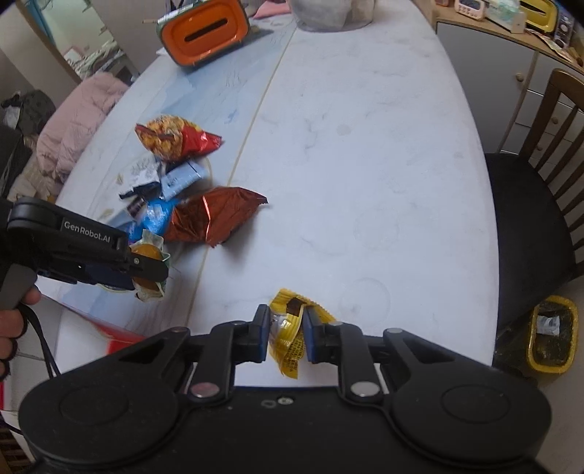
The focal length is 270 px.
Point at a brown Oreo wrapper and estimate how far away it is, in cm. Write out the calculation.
Pixel: (207, 218)
Edge pixels: (203, 193), (225, 239)
Apparent size = √((225 − 203)² + (239 − 193)²) = 51 px
Physical size ≈ 4.9 cm
Depth = focal length × physical size / apparent size = 270 × 4.9 / 51 = 25.9 cm
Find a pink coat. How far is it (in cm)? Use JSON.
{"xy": [68, 132], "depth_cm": 76.3}
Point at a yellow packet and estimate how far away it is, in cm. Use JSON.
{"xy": [287, 340], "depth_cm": 12.7}
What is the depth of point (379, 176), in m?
0.276
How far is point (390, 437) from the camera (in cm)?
4.1
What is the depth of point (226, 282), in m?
0.272
